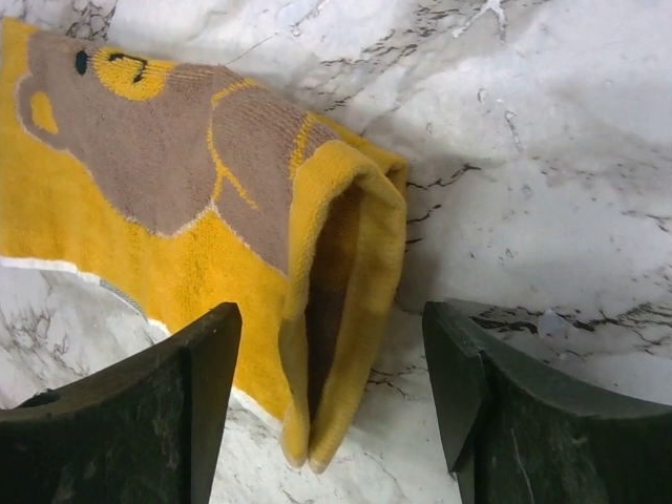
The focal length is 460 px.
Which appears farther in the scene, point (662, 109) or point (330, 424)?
point (330, 424)

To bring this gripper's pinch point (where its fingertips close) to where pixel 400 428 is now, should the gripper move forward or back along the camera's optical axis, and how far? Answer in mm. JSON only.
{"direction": "forward", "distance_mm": 20}

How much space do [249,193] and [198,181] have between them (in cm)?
3.1

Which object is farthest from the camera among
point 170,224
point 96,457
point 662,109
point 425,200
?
point 170,224

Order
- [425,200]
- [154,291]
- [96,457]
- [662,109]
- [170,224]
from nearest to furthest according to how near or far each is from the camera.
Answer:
[96,457] < [662,109] < [425,200] < [170,224] < [154,291]

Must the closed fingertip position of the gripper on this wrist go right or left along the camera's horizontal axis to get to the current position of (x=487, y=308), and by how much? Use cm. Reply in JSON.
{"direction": "right", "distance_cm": 4.8}

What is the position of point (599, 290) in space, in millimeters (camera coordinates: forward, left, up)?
(121, -72, -11)

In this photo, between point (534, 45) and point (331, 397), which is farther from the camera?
point (331, 397)

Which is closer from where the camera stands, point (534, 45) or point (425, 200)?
point (534, 45)

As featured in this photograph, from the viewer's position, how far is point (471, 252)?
14.1 cm

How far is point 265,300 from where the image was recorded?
0.556ft

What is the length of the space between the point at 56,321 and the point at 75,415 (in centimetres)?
31.6

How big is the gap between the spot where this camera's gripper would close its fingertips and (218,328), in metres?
0.039

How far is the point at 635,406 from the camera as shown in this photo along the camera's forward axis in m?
0.062

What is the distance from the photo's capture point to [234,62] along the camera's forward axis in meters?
0.186

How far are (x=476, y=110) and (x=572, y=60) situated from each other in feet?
0.091

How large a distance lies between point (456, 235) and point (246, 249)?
75 mm

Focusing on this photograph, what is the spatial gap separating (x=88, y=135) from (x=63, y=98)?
0.82 inches

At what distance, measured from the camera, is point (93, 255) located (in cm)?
24.4

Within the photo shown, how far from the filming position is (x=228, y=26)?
18.4cm

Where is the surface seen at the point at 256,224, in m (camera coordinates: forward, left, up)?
(0.157, 0.027, 0.009)

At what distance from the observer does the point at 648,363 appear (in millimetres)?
117

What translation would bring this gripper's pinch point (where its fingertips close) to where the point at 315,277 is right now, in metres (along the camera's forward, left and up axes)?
(0.003, 0.006, 0.011)

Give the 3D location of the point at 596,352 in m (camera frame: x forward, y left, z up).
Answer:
(0.124, -0.073, -0.028)

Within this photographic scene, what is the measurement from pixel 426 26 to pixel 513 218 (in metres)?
0.064

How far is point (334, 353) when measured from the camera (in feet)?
0.502

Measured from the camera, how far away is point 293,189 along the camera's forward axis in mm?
127
